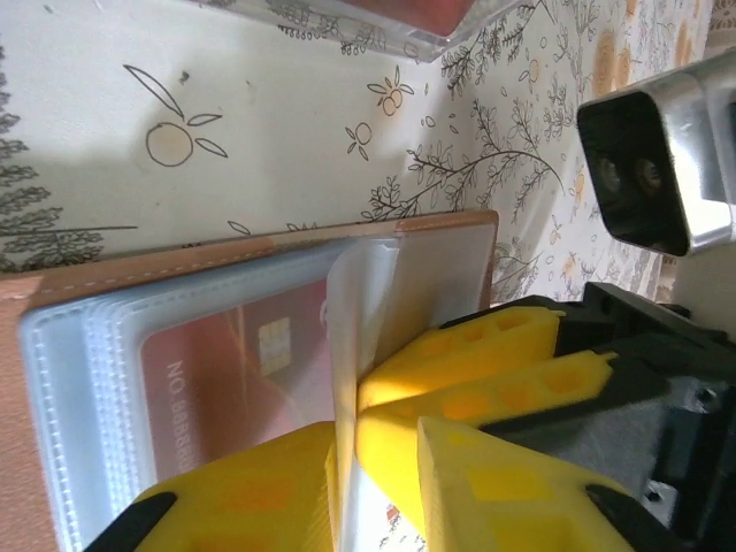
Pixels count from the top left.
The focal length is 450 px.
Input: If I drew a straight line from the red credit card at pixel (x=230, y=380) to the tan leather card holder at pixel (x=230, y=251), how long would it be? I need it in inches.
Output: 1.0 in.
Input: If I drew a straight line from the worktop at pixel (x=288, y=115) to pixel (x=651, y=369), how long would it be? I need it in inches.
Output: 3.8 in.
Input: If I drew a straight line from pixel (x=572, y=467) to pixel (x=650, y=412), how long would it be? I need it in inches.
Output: 1.2 in.
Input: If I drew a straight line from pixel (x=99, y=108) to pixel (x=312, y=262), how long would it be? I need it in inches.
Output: 2.0 in.
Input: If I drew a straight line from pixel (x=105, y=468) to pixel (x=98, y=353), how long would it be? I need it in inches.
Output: 0.8 in.
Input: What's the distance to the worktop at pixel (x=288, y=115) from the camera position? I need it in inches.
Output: 3.9 in.
